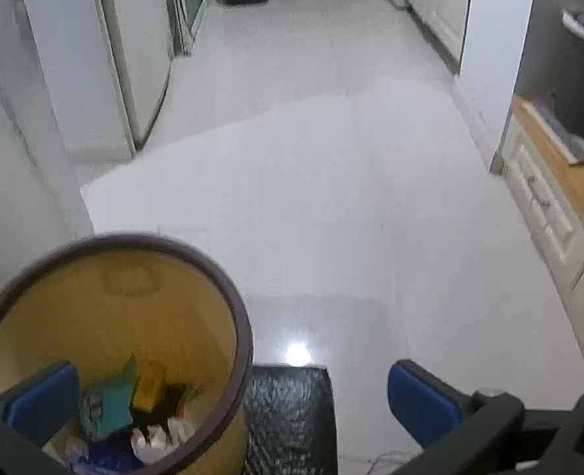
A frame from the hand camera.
Q: Point to the bin, then give the depth in cm. Answer "n/a" if you can't see it.
A: (122, 275), 48.0 cm
